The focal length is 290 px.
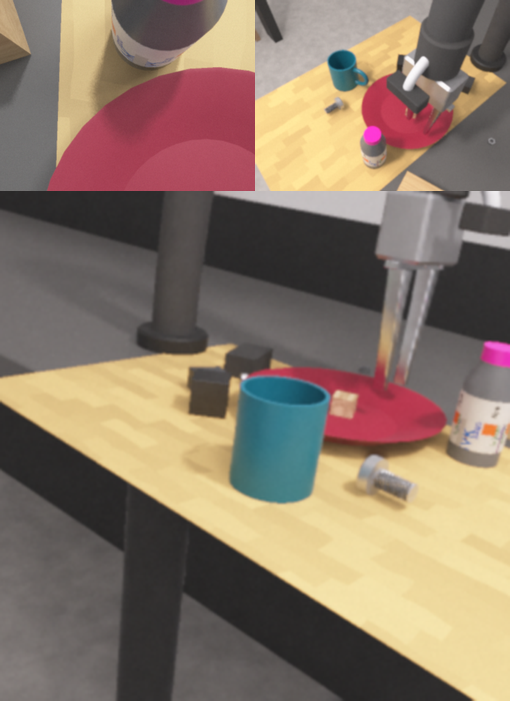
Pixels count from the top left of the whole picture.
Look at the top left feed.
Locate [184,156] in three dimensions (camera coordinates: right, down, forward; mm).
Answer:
(37, 40, 187)

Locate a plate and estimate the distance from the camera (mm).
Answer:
[214, 168], 188 mm

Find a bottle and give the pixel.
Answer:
(165, 5)

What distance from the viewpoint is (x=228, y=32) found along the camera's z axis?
19.7 cm

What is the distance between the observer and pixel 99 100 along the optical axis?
190 millimetres

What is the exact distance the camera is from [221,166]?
188 mm

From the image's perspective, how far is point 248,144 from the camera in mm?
188

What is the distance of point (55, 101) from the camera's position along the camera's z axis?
18.9cm

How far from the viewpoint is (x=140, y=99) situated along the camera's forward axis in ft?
0.56

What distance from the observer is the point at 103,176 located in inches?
6.98

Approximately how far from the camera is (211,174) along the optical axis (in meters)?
0.19

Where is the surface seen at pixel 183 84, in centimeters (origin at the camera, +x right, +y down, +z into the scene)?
(3.3, -0.7, 17.4)
